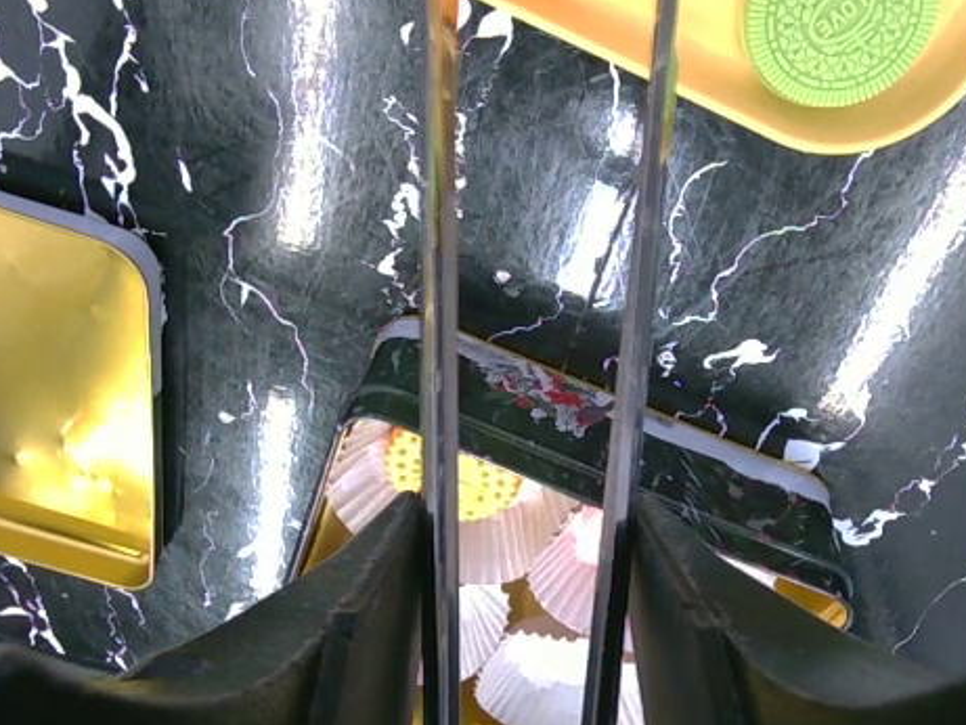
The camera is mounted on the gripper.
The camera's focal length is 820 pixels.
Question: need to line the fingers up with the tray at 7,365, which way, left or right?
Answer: Left

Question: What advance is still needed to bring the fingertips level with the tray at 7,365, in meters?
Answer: 0.126 meters

